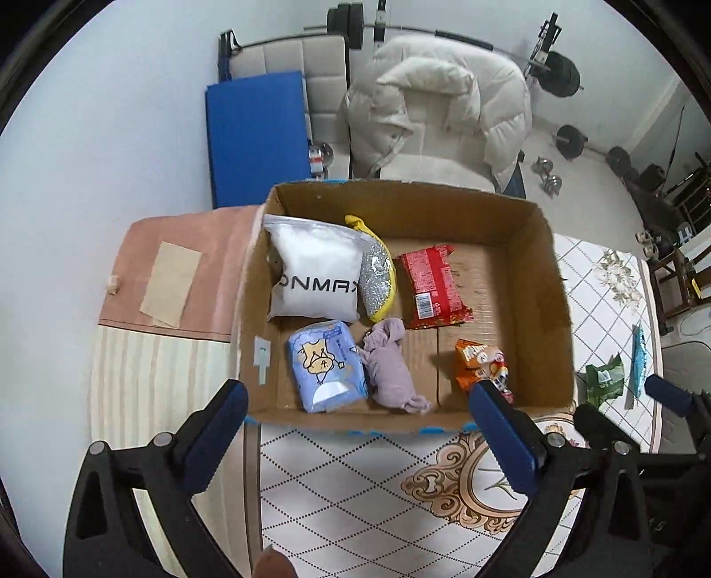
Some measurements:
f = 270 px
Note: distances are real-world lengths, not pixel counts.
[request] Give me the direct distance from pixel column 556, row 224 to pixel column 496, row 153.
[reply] 910 mm
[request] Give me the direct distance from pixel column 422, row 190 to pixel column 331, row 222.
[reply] 123 mm
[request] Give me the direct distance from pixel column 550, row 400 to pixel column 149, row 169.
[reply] 807 mm
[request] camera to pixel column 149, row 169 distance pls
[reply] 411 mm
